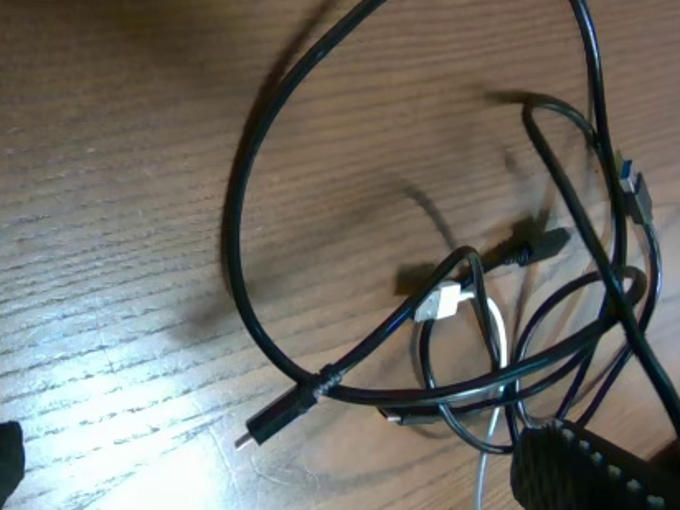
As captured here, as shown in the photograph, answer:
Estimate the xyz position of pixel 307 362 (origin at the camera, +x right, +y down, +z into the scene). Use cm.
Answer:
(-1.3, 4.0, 20.1)

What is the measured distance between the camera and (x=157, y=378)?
0.545 feet

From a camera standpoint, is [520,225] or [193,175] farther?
[520,225]

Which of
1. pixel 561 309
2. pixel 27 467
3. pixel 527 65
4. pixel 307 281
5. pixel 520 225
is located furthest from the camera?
pixel 561 309

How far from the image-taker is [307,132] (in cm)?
17.8

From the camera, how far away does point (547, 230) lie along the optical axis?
269 mm

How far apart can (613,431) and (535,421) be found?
9.5 centimetres

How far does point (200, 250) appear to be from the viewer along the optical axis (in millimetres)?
165

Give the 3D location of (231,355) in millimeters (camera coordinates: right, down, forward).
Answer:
(-37, 35, 181)

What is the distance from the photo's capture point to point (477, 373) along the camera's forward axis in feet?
0.870

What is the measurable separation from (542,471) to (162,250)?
114 mm

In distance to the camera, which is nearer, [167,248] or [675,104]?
[167,248]

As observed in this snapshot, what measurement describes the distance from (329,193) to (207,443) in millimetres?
97

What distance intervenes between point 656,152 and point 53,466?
0.323 m

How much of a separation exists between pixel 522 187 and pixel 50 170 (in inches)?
7.71

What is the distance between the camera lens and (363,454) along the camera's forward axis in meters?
0.232

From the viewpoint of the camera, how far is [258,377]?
0.622 feet

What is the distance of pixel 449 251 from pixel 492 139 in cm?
4.9

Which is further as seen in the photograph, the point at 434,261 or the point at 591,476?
the point at 434,261

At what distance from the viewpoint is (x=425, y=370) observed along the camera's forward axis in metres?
0.236

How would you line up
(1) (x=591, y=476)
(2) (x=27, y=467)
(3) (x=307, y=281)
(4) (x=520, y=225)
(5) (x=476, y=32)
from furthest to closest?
(4) (x=520, y=225), (5) (x=476, y=32), (3) (x=307, y=281), (2) (x=27, y=467), (1) (x=591, y=476)

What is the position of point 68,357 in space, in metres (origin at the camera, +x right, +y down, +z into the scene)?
(-0.079, 0.030, 0.147)

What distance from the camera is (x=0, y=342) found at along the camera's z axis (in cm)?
13.5
